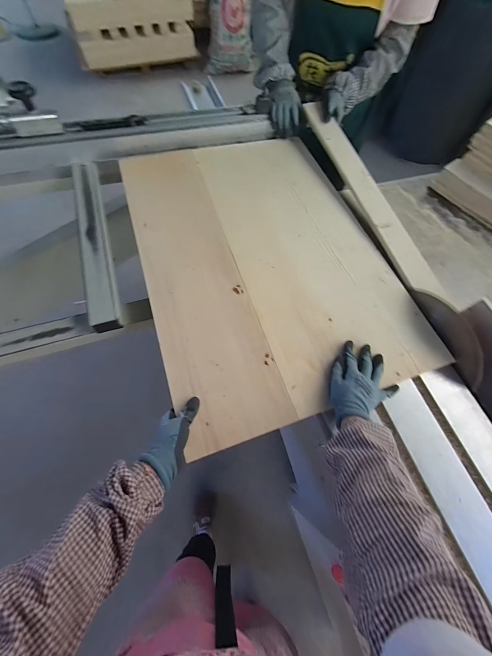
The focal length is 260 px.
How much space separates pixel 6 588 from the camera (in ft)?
0.767

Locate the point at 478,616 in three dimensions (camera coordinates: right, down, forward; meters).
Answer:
(0.186, 0.231, 0.209)

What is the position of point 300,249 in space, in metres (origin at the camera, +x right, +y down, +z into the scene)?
(0.136, -0.194, 0.631)

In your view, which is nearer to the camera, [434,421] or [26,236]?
[434,421]

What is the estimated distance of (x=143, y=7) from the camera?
1.767m

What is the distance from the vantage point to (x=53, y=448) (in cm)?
135.9

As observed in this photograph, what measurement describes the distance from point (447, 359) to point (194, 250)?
61.0 cm

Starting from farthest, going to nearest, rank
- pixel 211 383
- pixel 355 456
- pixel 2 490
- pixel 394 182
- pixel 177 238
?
pixel 2 490
pixel 394 182
pixel 177 238
pixel 211 383
pixel 355 456

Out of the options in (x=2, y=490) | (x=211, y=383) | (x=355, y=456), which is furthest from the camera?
(x=2, y=490)

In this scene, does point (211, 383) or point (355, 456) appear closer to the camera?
point (355, 456)

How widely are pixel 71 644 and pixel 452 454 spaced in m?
0.607

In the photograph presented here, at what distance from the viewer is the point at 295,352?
1.717 feet

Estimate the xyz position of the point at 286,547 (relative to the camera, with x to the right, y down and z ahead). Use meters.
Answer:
(0.169, 0.909, 1.071)

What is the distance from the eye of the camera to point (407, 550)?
0.244 metres

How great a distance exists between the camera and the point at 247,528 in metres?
1.072

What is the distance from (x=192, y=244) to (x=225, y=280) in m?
0.131

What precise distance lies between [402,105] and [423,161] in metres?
0.428

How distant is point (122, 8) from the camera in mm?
1716

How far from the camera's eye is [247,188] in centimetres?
69.6

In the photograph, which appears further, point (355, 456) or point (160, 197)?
point (160, 197)

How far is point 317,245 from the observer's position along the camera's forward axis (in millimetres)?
640

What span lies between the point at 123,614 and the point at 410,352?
125.0 centimetres

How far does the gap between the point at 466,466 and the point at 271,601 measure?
0.992 meters
